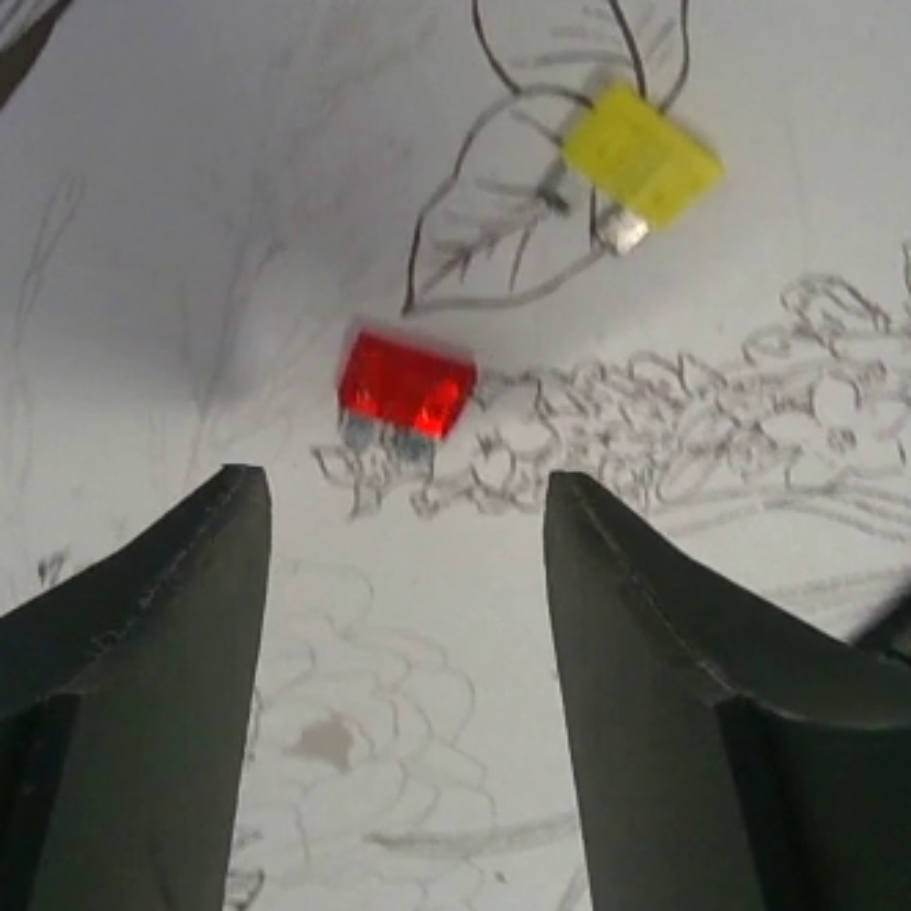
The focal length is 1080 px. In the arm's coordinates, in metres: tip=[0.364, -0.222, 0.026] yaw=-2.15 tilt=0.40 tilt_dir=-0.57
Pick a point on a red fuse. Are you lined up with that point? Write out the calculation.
Red fuse: pixel (404, 385)
Going straight down, the gripper lands at: (375, 426)
Gap right in the picture ≈ 0.005 m
Gap up in the picture ≈ 0.009 m
Picture right, in the arm's axes = (cos(yaw), sin(yaw)) = (cos(-2.15), sin(-2.15)) = (-0.547, -0.837)
Picture up, in the arm's axes = (-sin(yaw), cos(yaw)) = (0.837, -0.547)
Move = gap right · picture right + gap up · picture up = 0.005 · (-0.547, -0.837) + 0.009 · (0.837, -0.547) = (0.005, -0.009) m
New position = tip + move = (0.364, -0.222) + (0.005, -0.009) = (0.369, -0.231) m
Distance to move = √(0.005² + (-0.009)²) = 0.010 m
Lined up (within 0.02 m)? 0.010 < 0.02, so yes
